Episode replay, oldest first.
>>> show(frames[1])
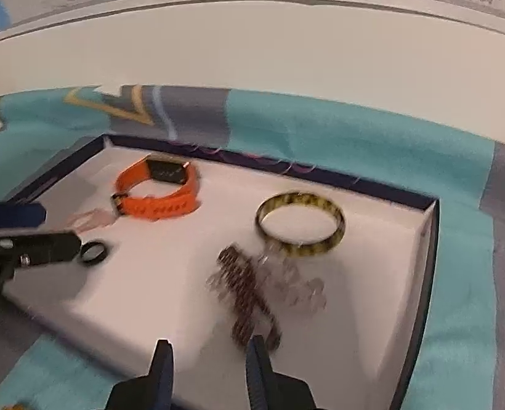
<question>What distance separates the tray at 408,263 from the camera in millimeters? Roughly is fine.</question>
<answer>Depth: 227 mm.</answer>
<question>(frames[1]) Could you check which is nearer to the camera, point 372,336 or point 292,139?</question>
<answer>Pretty sure it's point 372,336.</answer>
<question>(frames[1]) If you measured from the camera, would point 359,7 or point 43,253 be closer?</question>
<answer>Point 43,253, it seems.</answer>
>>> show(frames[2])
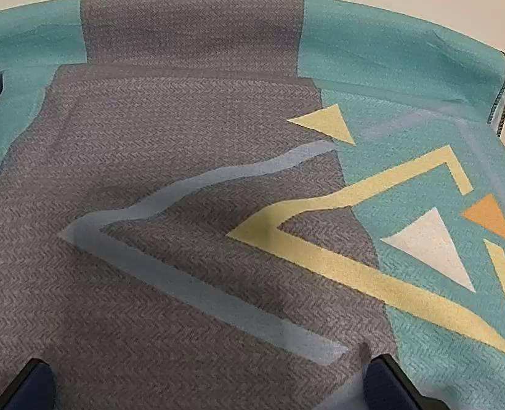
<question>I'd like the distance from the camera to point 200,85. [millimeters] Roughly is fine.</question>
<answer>Point 200,85 sits about 218 mm away.</answer>
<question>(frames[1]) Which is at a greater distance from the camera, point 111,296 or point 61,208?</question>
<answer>Probably point 61,208.</answer>
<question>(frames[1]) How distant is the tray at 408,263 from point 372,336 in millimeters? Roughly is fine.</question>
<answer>Approximately 64 mm.</answer>
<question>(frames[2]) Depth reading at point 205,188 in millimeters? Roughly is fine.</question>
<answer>157 mm.</answer>
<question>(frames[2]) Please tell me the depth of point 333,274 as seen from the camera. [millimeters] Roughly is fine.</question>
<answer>It's roughly 133 mm from the lens.</answer>
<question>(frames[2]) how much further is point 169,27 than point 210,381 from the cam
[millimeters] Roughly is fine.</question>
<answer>158 mm.</answer>
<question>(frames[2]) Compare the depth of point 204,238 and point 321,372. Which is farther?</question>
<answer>Point 204,238 is the more distant one.</answer>
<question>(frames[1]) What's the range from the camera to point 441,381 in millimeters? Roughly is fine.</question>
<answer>Maybe 160 mm.</answer>
